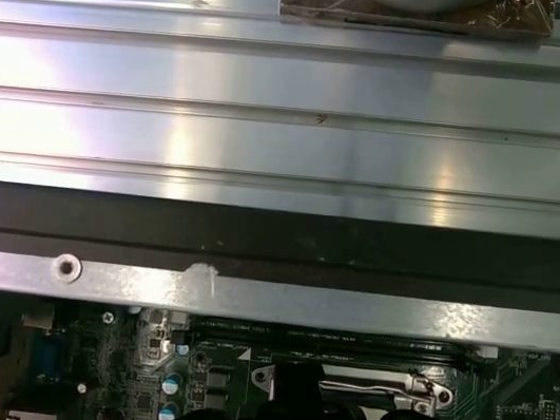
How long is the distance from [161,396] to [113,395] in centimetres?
2.6

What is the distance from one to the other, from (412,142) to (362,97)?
0.040 m

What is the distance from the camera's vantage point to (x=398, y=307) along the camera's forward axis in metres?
0.070

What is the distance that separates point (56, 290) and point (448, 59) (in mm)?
255

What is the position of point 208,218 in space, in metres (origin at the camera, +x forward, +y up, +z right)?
(0.069, -0.002, -0.012)

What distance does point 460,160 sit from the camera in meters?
0.250

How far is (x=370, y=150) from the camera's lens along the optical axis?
250 mm

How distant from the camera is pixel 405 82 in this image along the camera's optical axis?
25.2cm

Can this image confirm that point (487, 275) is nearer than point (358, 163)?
Yes

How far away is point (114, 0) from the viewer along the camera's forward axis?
0.811 feet

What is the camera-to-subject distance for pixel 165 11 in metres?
0.248

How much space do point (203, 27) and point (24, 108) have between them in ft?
0.377

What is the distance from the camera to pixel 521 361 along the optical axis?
0.216 m

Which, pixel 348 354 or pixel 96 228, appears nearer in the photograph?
pixel 96 228

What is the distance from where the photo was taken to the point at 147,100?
0.804 feet

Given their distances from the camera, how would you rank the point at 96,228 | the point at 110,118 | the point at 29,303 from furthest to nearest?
the point at 110,118
the point at 29,303
the point at 96,228

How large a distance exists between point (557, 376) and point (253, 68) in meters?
0.236

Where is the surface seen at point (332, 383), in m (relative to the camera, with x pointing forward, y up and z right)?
(0.212, -0.089, 0.027)

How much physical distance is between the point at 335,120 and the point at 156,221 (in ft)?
0.647

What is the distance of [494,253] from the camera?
0.226ft

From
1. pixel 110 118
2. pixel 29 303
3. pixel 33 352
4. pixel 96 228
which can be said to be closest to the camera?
pixel 96 228

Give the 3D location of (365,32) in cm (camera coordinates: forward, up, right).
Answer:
(25.6, 10.8, 5.2)

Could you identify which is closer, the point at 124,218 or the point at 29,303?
the point at 124,218
